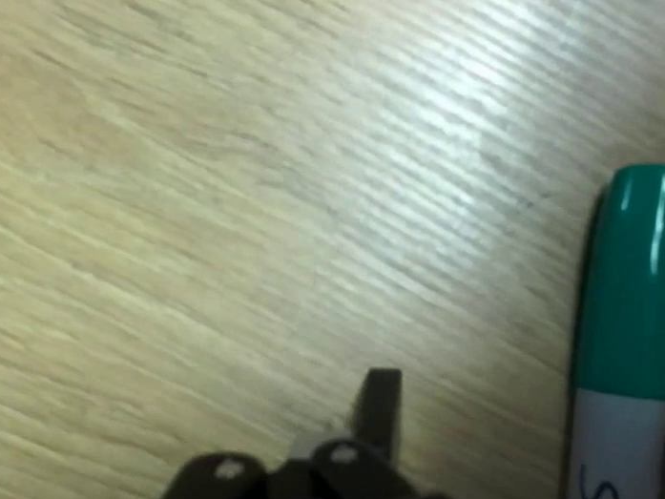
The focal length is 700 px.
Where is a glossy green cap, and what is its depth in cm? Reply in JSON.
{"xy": [625, 361], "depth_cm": 14.8}
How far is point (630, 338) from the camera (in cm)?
14.8
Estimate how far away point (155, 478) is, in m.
0.161
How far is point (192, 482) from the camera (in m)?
0.112
